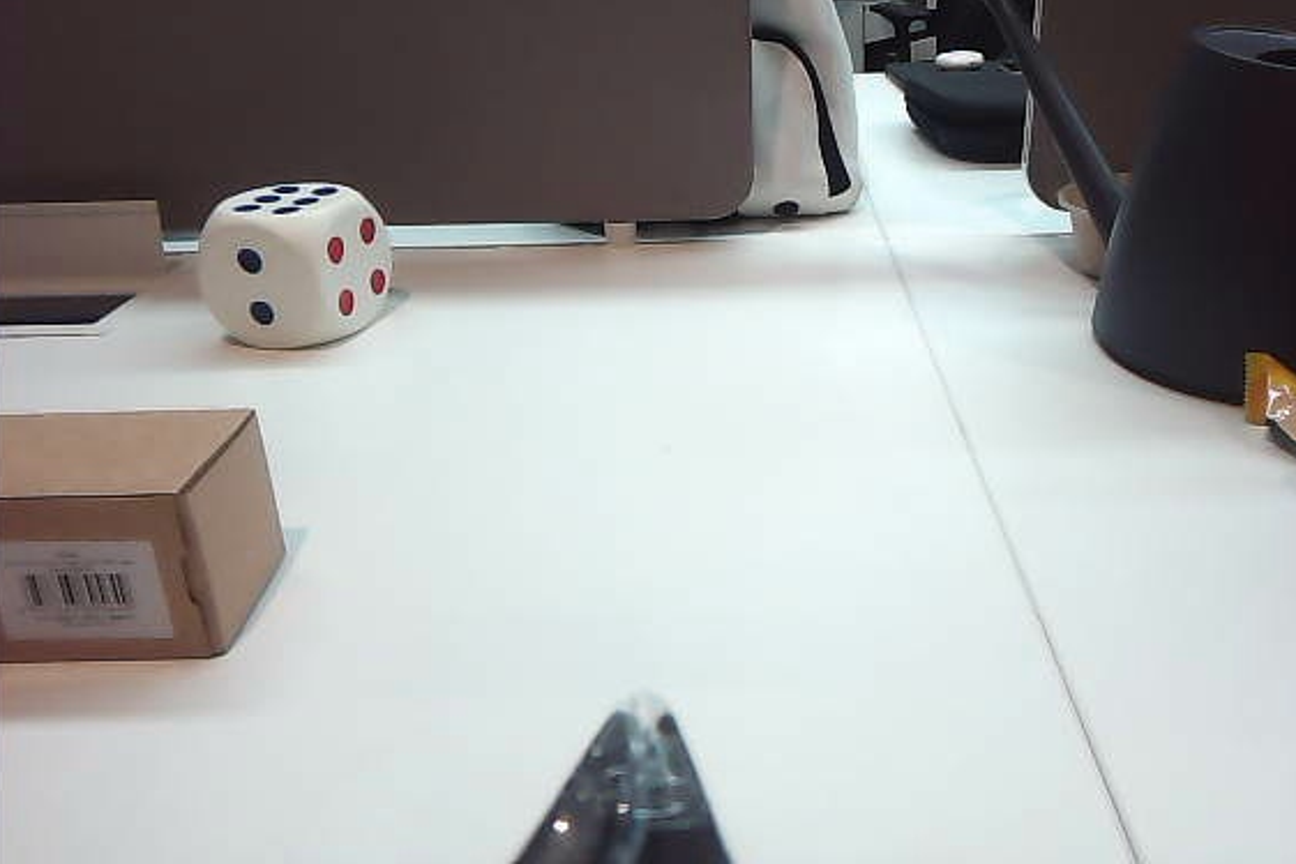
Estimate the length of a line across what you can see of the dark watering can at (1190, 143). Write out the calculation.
Actual size ≈ 17.9 cm
Endpoints: (1103, 346), (1240, 29)
Size in pixels = √((1240 − 1103)² + (346 − 29)²) = 345 px
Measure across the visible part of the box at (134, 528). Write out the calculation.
Actual size ≈ 8.9 cm
Endpoints: (132, 414), (137, 658)
Size in pixels = √((137 − 132)² + (658 − 414)²) = 244 px
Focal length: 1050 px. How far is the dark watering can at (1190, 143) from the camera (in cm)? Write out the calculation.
Depth = focal length × actual size / size in pixels = 1050 × 17.9 / 345 = 54.5 cm
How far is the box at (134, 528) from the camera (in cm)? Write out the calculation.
Depth = focal length × actual size / size in pixels = 1050 × 8.9 / 244 = 38.3 cm
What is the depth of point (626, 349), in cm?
60.9
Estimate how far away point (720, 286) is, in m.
0.698
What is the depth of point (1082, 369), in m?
0.569
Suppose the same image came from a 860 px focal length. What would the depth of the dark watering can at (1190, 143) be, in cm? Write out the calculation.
Depth = focal length × actual size / size in pixels = 860 × 17.9 / 345 = 44.6 cm
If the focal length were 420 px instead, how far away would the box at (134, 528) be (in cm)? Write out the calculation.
Depth = focal length × actual size / size in pixels = 420 × 8.9 / 244 = 15.3 cm
